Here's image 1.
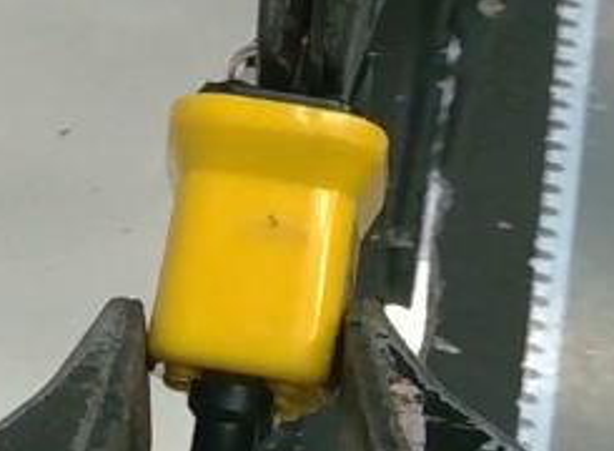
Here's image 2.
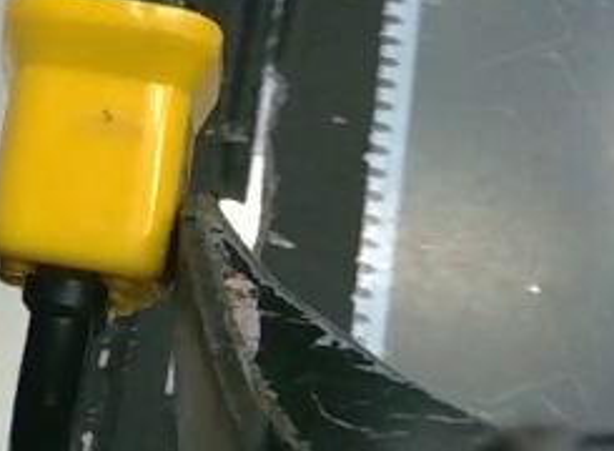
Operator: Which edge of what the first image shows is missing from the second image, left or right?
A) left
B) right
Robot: A
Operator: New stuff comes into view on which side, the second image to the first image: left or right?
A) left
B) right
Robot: A
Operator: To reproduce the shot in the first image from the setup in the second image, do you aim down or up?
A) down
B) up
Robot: B
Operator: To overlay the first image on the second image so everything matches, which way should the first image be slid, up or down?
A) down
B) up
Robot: B
